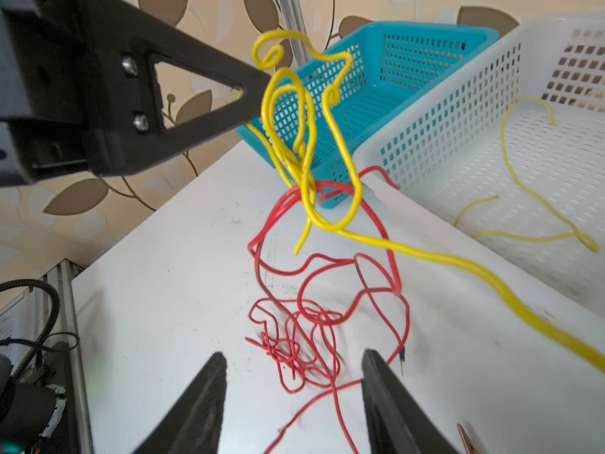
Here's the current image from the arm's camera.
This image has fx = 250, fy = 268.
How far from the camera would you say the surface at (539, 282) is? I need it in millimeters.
169 millimeters
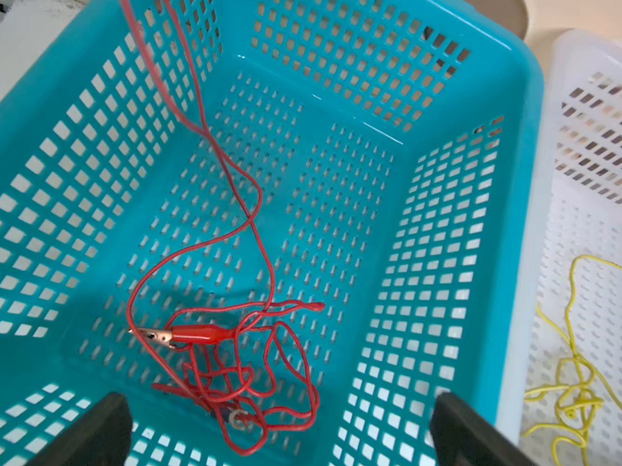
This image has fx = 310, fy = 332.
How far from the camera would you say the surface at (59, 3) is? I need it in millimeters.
257 millimeters
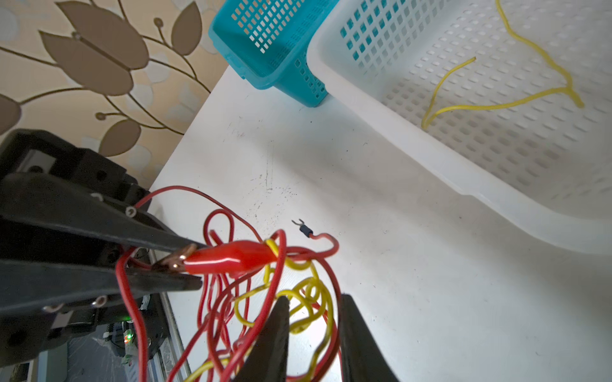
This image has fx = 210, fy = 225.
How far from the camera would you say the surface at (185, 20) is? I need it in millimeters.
490 millimeters
